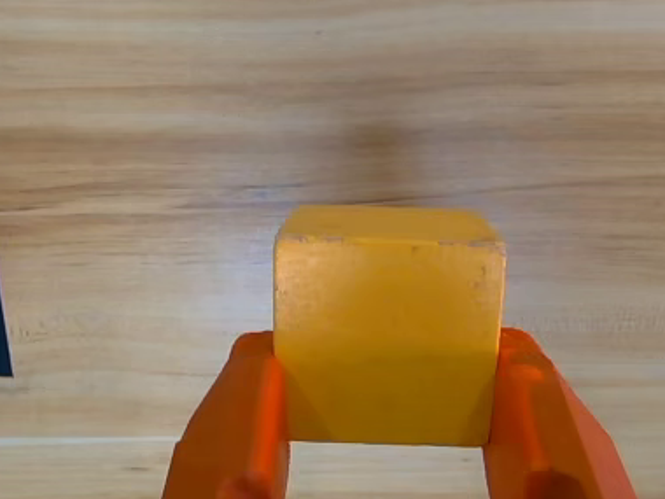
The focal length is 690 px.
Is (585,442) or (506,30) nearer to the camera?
(585,442)

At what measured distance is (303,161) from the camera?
0.850 feet

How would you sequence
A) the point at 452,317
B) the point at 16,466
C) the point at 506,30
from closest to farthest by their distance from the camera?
the point at 452,317
the point at 506,30
the point at 16,466

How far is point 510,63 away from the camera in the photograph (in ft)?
0.82

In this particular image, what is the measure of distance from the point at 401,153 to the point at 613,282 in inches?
3.81

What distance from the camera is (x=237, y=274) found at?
268 millimetres

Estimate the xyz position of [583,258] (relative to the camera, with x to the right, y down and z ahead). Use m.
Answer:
(0.097, 0.004, 0.262)

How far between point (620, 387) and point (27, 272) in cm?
24.2

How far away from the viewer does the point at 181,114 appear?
0.26 metres

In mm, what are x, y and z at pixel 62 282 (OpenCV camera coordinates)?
(-106, 13, 272)

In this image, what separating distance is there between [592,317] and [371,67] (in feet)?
0.42

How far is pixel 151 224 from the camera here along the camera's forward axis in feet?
0.87

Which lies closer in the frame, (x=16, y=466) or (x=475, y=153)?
(x=475, y=153)

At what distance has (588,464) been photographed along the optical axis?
0.10 metres

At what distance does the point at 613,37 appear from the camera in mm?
246

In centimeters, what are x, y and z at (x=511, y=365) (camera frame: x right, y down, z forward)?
(3.3, 2.1, 12.4)

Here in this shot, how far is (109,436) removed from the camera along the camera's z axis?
0.28 metres

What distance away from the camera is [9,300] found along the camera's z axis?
274 mm

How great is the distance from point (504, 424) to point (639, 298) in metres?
0.17

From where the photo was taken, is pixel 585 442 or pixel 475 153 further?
pixel 475 153

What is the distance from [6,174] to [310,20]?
0.13 metres

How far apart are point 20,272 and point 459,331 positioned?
0.21m

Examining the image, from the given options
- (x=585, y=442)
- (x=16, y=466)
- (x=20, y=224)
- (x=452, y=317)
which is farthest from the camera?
(x=16, y=466)
